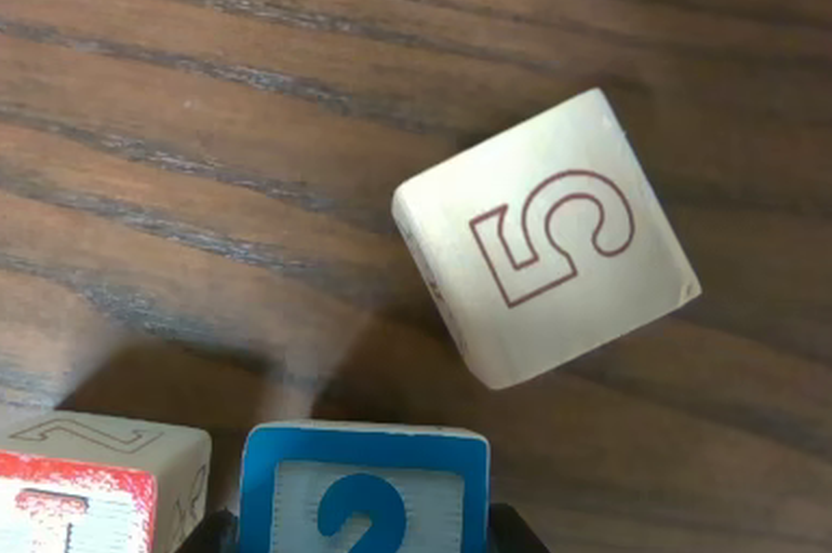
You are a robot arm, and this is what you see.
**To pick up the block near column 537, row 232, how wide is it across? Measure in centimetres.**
Around 3.0 centimetres, I'd say.

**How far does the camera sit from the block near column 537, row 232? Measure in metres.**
Its depth is about 0.089 metres.

